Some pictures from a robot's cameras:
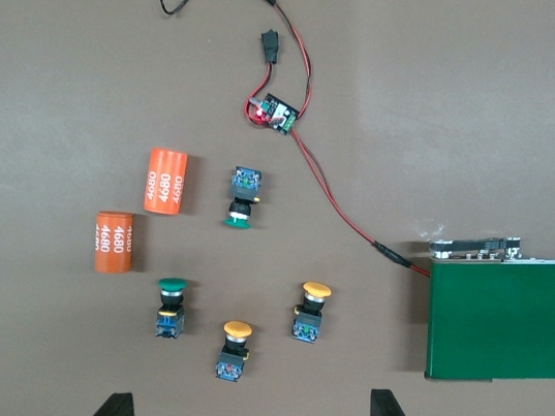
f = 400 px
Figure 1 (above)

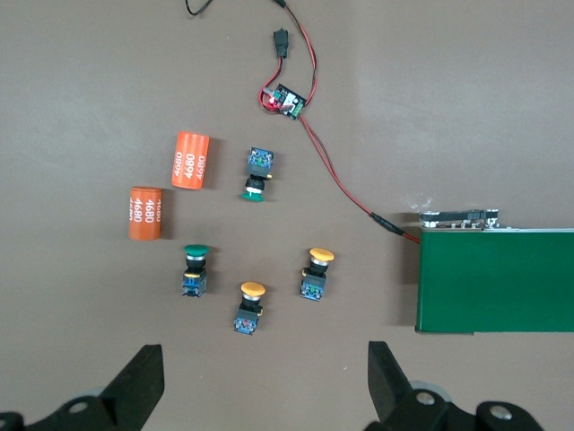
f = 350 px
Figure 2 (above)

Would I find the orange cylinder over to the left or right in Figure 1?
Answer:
Left
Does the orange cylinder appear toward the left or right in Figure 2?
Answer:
Left
